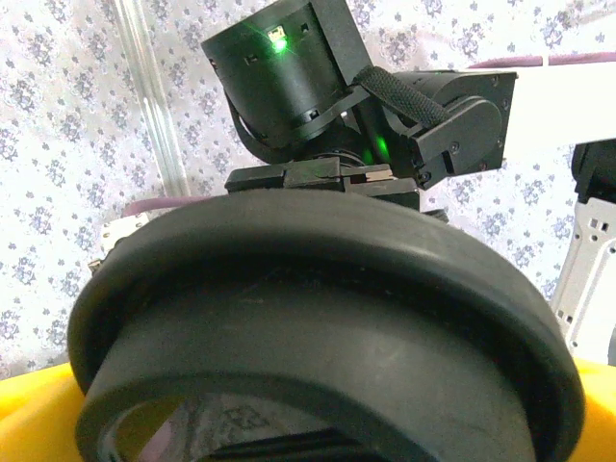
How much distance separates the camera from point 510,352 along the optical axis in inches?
2.03

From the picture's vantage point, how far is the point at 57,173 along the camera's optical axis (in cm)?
65.8

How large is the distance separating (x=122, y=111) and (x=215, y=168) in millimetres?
221

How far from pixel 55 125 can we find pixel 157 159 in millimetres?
241

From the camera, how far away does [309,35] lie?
173mm

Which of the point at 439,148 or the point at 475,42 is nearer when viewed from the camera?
the point at 439,148

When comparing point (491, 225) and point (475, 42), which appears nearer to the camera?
point (475, 42)

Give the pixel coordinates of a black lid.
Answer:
(327,289)

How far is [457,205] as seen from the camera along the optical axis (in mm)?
717

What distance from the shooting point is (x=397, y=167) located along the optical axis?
0.727 ft

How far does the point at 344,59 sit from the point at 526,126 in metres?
0.13

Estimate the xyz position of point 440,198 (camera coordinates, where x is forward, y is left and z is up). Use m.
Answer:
(0.721, -0.244, 0.063)

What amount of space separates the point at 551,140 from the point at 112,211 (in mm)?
771

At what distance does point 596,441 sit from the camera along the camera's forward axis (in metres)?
0.07

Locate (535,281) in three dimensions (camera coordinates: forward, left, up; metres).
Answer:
(0.732, -0.435, -0.097)

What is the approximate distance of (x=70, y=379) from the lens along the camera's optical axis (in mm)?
77

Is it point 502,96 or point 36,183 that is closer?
point 502,96

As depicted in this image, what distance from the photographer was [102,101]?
732 millimetres
